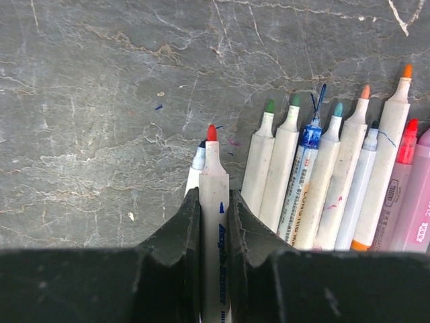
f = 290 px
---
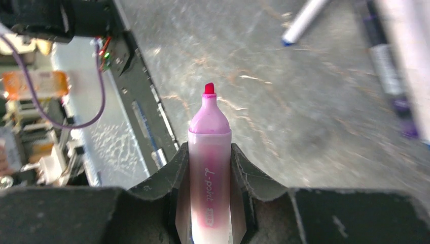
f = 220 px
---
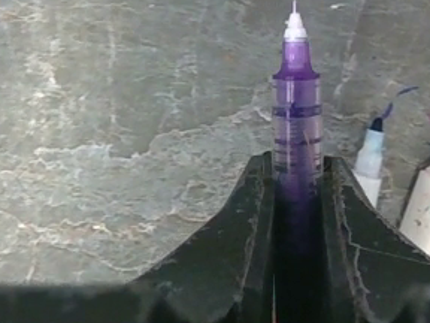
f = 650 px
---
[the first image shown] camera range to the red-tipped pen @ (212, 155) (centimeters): 13.8
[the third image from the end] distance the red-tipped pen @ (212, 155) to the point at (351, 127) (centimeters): 8.1
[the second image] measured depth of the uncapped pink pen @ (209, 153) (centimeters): 11.4
